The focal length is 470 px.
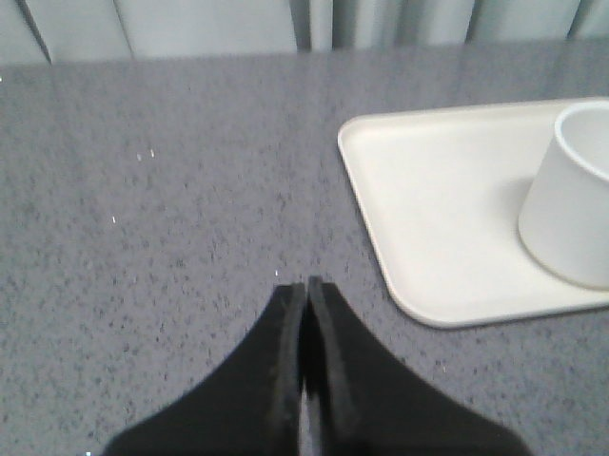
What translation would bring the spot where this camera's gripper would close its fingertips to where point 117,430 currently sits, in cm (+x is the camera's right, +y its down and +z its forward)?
(-9.7, 8.1, 12.8)

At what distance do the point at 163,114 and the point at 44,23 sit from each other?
16.5 cm

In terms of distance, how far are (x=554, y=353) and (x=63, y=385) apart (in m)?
0.28

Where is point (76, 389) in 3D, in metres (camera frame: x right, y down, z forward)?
(-0.125, 0.099, 0.260)

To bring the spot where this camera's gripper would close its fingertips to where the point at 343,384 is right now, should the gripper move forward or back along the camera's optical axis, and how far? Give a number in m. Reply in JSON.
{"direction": "back", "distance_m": 0.048}

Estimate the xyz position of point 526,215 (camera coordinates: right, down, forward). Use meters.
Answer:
(0.153, 0.004, 0.327)

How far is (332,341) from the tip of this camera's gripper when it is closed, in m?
0.04

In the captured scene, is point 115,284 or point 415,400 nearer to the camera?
point 415,400

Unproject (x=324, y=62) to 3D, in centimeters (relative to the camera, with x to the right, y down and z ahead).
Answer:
(2.1, -16.7, 53.6)

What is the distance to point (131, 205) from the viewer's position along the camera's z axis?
363 mm

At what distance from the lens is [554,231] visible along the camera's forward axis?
0.30 metres

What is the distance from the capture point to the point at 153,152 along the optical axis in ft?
1.35

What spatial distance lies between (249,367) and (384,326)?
0.23 metres

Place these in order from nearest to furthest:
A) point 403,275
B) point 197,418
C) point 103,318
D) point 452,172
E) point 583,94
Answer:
point 197,418
point 103,318
point 403,275
point 452,172
point 583,94

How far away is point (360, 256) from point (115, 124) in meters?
0.27

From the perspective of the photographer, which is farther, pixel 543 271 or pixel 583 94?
pixel 583 94

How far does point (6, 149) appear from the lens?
409mm

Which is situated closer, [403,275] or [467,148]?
[403,275]

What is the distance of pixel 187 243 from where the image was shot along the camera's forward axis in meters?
0.34

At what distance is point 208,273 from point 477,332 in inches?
6.96

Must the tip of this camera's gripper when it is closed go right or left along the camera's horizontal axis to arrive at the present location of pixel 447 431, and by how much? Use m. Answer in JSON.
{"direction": "right", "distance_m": 0.017}

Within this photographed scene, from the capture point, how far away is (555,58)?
554 millimetres

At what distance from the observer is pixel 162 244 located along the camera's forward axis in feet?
1.10

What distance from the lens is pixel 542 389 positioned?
0.874 feet

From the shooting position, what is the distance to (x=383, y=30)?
556mm

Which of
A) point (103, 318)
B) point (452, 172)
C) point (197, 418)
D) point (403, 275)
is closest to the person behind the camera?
point (197, 418)
